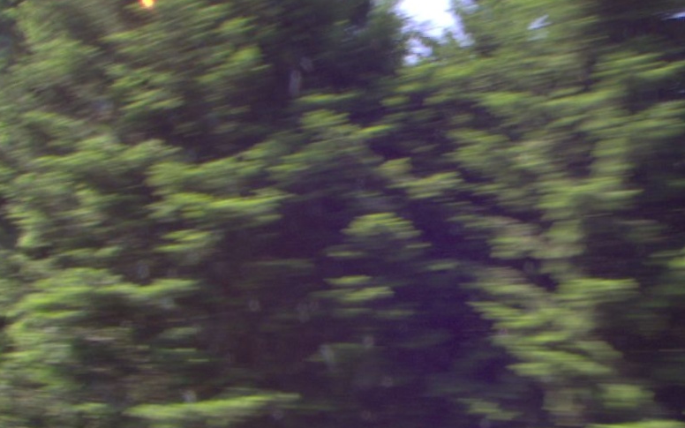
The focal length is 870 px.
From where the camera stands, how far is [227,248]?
10.7m

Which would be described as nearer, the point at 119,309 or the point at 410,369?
the point at 119,309

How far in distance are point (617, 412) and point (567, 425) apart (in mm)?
1116

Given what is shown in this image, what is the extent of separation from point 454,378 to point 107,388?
197 inches

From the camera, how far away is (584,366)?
843 cm

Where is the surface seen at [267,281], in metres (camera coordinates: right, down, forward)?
(-0.87, 0.77, 10.50)

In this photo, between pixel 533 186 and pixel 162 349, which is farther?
pixel 162 349

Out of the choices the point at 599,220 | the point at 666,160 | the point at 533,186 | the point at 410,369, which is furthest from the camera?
the point at 410,369

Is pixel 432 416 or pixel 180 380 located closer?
pixel 180 380

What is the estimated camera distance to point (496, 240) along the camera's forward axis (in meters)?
10.6

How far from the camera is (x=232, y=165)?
13.1 meters

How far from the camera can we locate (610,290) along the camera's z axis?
8.97 meters

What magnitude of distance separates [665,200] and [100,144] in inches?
275

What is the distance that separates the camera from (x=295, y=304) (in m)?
10.7

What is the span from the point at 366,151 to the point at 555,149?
2683 mm

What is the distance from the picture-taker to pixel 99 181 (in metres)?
11.3

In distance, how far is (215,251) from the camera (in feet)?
35.1

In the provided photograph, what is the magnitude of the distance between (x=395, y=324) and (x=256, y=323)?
1.97 metres

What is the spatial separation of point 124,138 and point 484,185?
17.0 feet

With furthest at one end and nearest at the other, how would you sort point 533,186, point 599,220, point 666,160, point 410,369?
1. point 410,369
2. point 533,186
3. point 666,160
4. point 599,220

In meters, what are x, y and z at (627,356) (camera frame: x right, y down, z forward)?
(3.36, 1.59, 9.83)

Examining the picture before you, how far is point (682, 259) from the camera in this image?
9.74 metres

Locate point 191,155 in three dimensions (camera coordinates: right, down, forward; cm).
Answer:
(-190, -70, 1179)
